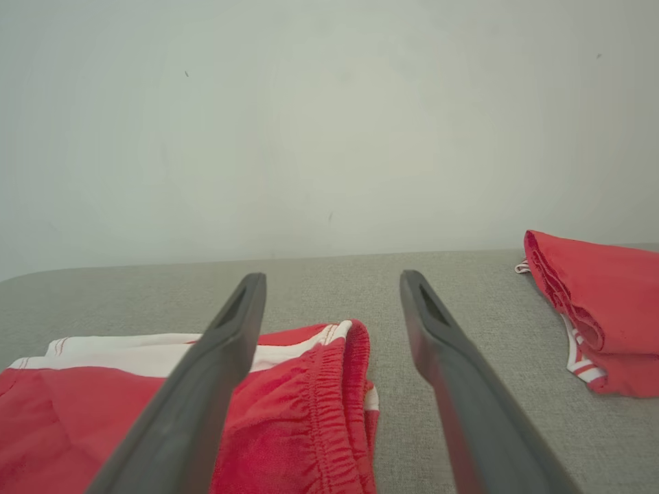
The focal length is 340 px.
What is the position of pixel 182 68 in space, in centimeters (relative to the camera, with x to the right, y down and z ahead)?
(-22.3, -27.1, 53.4)

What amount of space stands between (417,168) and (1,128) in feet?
2.490

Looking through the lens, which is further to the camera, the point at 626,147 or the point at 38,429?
the point at 626,147

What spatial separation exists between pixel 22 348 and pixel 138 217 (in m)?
0.357

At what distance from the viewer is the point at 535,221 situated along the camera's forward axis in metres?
0.525

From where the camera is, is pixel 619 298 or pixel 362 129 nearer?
pixel 619 298

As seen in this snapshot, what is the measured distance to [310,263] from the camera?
1.421 feet

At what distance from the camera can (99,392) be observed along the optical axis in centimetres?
24.2

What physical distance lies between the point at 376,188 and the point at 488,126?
18.5cm

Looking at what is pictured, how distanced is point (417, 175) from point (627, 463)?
43.8 cm

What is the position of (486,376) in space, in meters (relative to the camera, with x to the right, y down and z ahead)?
(0.033, 0.027, 0.067)

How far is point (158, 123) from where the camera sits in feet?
1.885

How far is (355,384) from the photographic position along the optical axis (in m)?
0.182

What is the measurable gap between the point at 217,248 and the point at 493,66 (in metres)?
0.540

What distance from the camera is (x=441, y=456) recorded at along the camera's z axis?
18.1 cm

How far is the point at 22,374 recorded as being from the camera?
0.282m

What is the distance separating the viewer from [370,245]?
0.593 m

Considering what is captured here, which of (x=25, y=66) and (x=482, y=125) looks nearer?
(x=482, y=125)

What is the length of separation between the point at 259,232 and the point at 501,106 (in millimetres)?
435

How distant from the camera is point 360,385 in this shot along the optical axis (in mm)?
183

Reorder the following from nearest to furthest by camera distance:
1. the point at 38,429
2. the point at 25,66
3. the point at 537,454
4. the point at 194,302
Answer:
1. the point at 537,454
2. the point at 38,429
3. the point at 194,302
4. the point at 25,66

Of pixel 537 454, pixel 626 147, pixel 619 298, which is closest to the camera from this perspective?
pixel 537 454

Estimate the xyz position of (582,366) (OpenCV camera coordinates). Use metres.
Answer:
(0.173, 0.081, 0.213)
